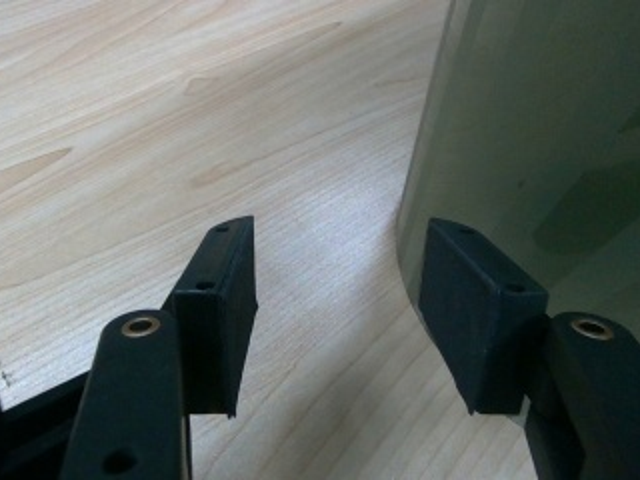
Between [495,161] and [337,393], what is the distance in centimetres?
9.2

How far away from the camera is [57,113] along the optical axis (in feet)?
0.69

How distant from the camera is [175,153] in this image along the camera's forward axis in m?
0.20

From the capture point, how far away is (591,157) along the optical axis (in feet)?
0.31

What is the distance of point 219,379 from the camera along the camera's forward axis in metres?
0.08

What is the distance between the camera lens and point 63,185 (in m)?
0.19

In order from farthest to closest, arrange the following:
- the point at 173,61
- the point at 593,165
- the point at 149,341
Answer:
the point at 173,61 → the point at 593,165 → the point at 149,341

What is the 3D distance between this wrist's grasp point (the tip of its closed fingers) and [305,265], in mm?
65

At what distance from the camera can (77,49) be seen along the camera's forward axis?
23.8 cm

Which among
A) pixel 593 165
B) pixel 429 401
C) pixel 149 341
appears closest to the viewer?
pixel 149 341

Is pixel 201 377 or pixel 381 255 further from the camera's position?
pixel 381 255

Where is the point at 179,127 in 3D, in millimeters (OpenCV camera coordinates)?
(-70, -56, 212)

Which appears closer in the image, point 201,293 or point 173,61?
point 201,293

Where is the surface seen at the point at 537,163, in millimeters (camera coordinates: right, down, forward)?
(51, -18, 104)

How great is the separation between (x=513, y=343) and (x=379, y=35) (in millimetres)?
238

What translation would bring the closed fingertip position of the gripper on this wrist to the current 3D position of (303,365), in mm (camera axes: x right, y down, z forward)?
(-11, 37, 42)

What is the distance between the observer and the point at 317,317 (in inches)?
6.55

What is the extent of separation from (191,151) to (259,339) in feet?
0.33

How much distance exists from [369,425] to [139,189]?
13.7 cm

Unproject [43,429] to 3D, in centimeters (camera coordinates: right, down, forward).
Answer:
(-4.1, 2.8, 6.2)

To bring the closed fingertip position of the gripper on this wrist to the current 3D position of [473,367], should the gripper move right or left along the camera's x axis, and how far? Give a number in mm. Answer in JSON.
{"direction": "right", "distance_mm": 24}

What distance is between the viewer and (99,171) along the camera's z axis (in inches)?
7.64

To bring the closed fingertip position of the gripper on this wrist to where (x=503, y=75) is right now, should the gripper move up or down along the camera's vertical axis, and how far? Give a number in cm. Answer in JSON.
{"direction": "up", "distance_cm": 4.6}

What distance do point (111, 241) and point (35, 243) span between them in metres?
0.03

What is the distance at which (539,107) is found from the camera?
99 mm

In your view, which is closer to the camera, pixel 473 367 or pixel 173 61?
pixel 473 367

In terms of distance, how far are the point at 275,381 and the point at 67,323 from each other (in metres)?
0.08
